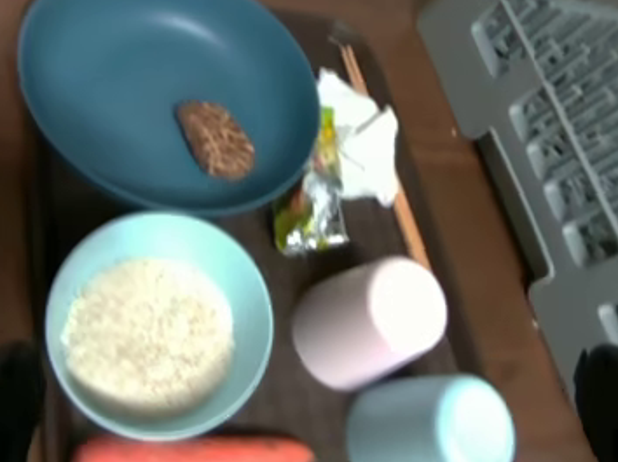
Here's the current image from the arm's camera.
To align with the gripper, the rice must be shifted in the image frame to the right.
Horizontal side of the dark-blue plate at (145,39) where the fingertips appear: right
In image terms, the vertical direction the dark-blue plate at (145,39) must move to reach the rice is down.
